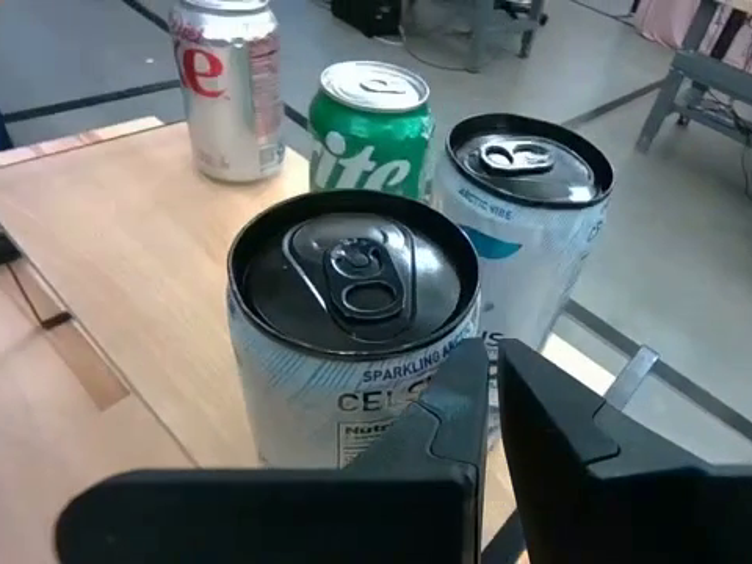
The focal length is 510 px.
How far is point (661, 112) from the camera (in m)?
2.606
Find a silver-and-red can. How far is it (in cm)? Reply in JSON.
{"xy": [224, 30], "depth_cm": 29.8}
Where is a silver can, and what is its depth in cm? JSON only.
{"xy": [353, 296], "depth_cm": 12.1}
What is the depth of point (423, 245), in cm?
13.7
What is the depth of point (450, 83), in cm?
289.7
